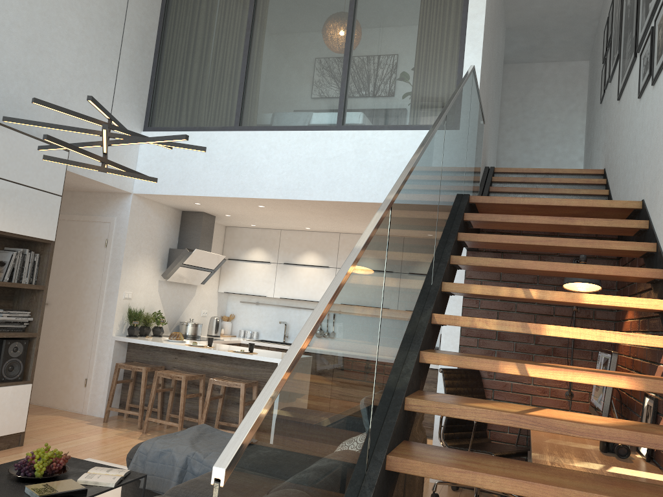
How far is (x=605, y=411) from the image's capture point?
358 centimetres

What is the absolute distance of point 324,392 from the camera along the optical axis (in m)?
1.48

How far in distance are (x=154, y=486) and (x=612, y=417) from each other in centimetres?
338

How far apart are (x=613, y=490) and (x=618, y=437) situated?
22 centimetres

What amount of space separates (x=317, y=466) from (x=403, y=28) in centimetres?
497

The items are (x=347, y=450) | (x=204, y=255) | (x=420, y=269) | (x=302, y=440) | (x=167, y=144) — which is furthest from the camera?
(x=204, y=255)

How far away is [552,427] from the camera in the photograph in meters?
2.09

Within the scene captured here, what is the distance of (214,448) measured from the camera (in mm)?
3574

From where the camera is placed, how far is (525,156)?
899 cm

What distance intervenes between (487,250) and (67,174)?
13.2 ft

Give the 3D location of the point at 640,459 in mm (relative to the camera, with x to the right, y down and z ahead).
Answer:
(1612, 1104, 3000)

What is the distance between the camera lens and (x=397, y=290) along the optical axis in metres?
2.23

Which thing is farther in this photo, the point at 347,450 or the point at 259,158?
the point at 259,158

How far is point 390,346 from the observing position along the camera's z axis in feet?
7.14

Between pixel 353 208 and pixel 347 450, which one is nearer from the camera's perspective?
pixel 347 450

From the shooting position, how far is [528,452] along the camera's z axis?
10.2ft

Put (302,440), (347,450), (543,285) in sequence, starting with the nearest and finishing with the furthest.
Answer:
(302,440) < (347,450) < (543,285)

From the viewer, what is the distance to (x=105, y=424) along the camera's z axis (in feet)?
18.8

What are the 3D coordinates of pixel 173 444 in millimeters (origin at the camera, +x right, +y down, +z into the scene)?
(-982, 1215, 3561)

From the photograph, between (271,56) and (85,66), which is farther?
(271,56)

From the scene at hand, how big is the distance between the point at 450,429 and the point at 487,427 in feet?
1.65

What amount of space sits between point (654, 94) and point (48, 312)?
6.13 meters

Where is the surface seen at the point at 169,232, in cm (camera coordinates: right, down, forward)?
(-196, -19, 695)
